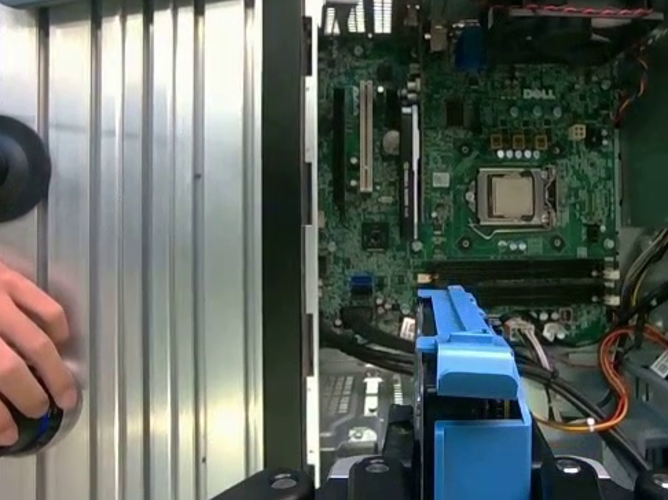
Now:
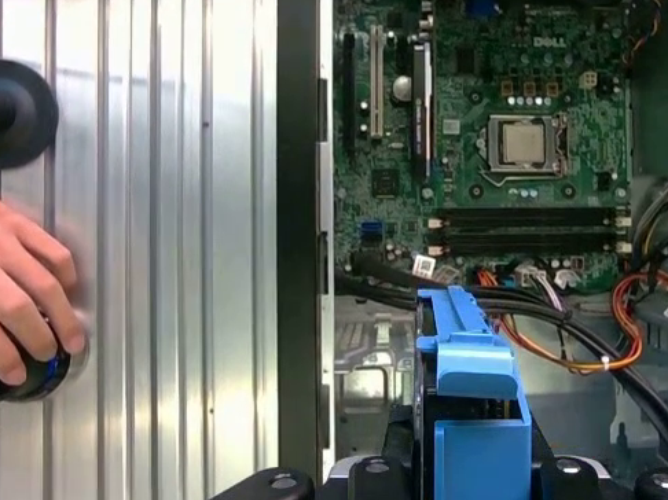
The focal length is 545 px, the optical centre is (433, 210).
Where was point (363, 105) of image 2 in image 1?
[353, 160]
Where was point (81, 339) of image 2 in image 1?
[74, 393]
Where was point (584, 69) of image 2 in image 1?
[573, 121]
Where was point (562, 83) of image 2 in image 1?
[551, 134]
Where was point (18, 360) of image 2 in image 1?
[10, 421]
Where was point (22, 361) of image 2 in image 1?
[14, 422]
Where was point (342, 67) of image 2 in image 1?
[332, 122]
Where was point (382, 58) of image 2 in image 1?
[372, 113]
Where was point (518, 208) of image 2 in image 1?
[507, 260]
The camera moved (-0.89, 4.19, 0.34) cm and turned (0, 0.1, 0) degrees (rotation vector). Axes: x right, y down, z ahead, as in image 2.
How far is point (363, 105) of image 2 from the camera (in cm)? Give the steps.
In image 1: (353, 160)
Lens distortion: small
With the camera's turn undone = (353, 160) rotated by (0, -0.1, 0) degrees = (352, 160)
Shift in y = 160 − 105 = 55 px
Pixels from centre = 160 − 210 = -50 px
Depth = (focal length × move down − pixels from centre × move ahead) / shift = (545 × 4.19 − (-50) × 0.34) / 55 = (2283.55 − (-17)) / 55 = 2300.55 / 55 = 41.8 cm
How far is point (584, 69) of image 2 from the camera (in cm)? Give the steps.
In image 1: (573, 121)
Lens distortion: small
With the camera's turn undone = (573, 121) rotated by (0, -0.1, 0) degrees = (572, 121)
Shift in y = 121 − 69 = 52 px
Pixels from centre = 121 − 210 = -89 px
Depth = (focal length × move down − pixels from centre × move ahead) / shift = (545 × 4.19 − (-89) × 0.34) / 52 = (2283.55 − (-30.26)) / 52 = 2313.81 / 52 = 44.5 cm
